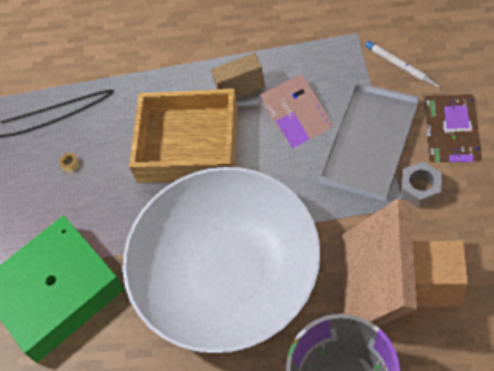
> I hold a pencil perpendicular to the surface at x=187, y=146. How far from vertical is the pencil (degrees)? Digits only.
0
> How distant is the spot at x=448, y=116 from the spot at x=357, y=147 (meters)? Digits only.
0.107
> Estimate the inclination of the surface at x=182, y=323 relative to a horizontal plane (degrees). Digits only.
37
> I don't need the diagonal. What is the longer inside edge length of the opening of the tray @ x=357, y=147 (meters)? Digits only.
0.125
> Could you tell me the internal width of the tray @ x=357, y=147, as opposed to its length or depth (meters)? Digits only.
0.069
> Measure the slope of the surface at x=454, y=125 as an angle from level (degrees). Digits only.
0
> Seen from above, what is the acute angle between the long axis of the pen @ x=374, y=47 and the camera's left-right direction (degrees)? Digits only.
43
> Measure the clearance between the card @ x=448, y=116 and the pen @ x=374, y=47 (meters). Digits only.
0.009
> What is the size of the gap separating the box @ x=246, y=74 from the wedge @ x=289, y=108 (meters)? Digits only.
0.018
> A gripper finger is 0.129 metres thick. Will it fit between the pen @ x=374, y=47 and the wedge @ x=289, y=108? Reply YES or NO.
NO
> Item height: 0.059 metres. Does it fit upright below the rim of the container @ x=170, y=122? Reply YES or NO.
NO
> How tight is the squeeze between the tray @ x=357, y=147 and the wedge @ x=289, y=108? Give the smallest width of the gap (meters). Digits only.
0.006
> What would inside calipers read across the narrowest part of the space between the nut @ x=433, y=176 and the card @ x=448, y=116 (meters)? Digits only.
0.015
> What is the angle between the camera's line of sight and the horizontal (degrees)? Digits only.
61
